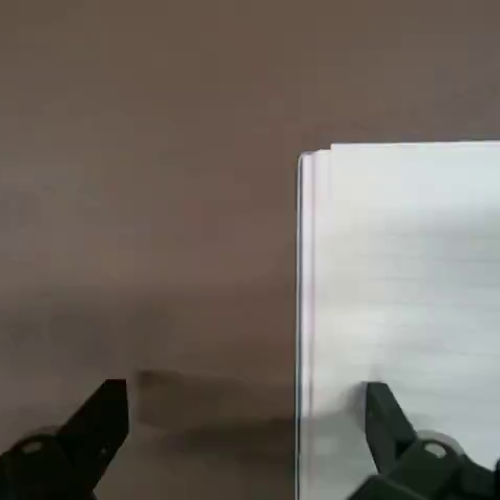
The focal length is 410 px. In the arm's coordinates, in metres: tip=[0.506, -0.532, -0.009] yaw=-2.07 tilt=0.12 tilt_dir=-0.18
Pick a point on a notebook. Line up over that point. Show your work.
Notebook: at (449, 257)
Going straight down, the gripper lands at: (248, 386)
Offset right in the image ≈ 0.071 m
Offset up in the image ≈ 0.050 m
Image right, in the arm's axes = (cos(yaw), sin(yaw)) = (cos(-2.07), sin(-2.07)) = (-0.479, -0.878)
Image up, in the arm's axes = (-sin(yaw), cos(yaw)) = (0.878, -0.479)
Move = offset right * image right + offset up * image up = 0.071 * (-0.479, -0.878) + 0.050 * (0.878, -0.479) = (0.010, -0.086) m
New position = tip + move = (0.506, -0.532) + (0.010, -0.086) = (0.516, -0.618) m
Length of the move = sqrt(0.010^2 + (-0.086)^2) = 0.087 m
Lined up before moving (within 0.02 m)? 0.087 >= 0.02, so no
